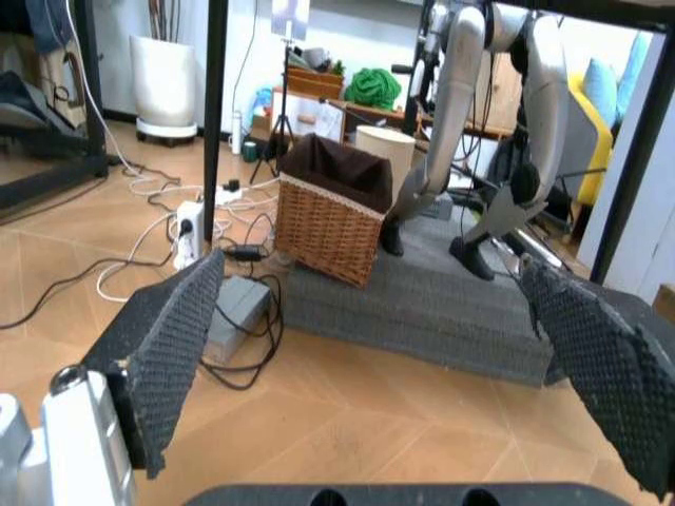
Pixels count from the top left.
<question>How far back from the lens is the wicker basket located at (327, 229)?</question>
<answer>96.4 cm</answer>
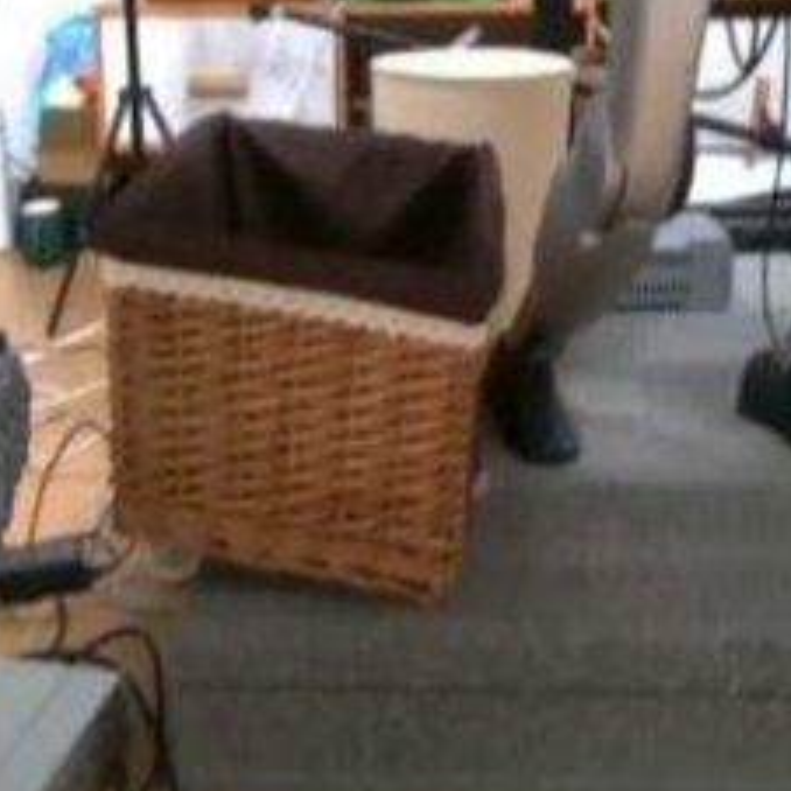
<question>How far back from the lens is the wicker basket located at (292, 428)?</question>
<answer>90.4 cm</answer>
